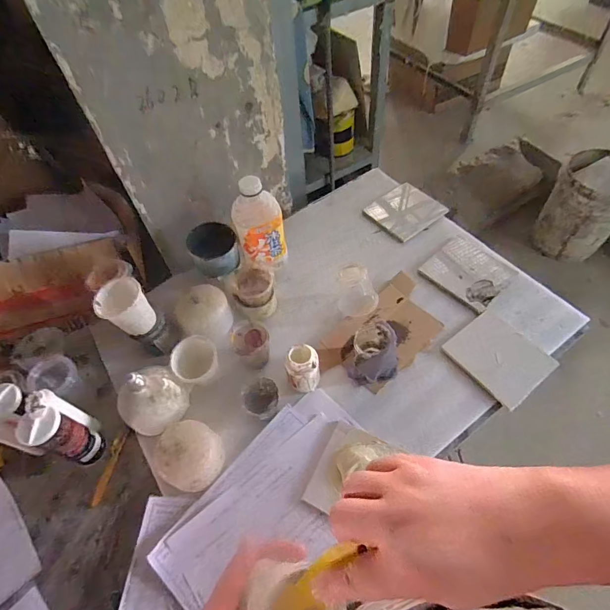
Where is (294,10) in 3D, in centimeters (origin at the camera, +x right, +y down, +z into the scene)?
(-2.6, -75.9, 99.0)

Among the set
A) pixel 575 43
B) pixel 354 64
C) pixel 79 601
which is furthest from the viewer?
pixel 575 43

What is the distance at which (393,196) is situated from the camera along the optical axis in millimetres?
916

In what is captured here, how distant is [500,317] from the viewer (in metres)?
0.726

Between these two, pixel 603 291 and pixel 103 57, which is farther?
pixel 603 291

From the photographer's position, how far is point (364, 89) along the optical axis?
1347 millimetres

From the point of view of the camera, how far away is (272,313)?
0.764 m

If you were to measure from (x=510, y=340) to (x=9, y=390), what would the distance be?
2.689 ft

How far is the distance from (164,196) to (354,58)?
93.1 centimetres

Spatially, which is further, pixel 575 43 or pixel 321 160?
pixel 575 43

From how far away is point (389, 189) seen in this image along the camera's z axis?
3.058 feet

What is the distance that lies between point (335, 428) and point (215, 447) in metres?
0.193

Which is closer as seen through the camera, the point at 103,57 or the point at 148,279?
the point at 103,57

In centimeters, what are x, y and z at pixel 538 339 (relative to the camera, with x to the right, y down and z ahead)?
(41.9, 6.2, 69.0)

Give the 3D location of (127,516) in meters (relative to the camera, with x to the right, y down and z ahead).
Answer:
(-0.274, 0.328, 0.594)

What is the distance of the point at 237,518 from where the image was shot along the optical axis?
22.29 inches

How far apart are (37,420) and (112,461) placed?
0.152m

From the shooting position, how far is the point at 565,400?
130.0cm

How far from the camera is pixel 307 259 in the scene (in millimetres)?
856

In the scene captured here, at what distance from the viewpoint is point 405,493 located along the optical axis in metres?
0.240

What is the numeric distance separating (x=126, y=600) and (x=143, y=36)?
794mm

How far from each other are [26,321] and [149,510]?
1.607 ft

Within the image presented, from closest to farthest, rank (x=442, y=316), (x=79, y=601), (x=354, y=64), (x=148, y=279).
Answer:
(x=79, y=601) → (x=442, y=316) → (x=148, y=279) → (x=354, y=64)
